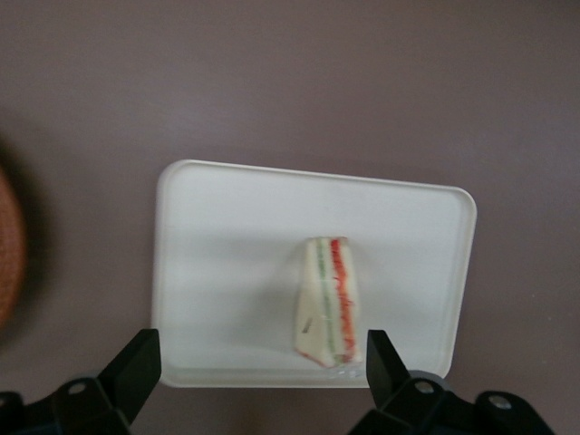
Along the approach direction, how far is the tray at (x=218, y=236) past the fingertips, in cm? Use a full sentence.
Ignoring sideways offset, the tray at (x=218, y=236) is ahead of the fingertips along the tool axis by 24.4 centimeters.
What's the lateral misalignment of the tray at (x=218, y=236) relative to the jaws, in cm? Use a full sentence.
The left-right offset of the tray at (x=218, y=236) with respect to the end effector is 7.1 centimeters to the left.
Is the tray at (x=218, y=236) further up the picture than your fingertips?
Yes.
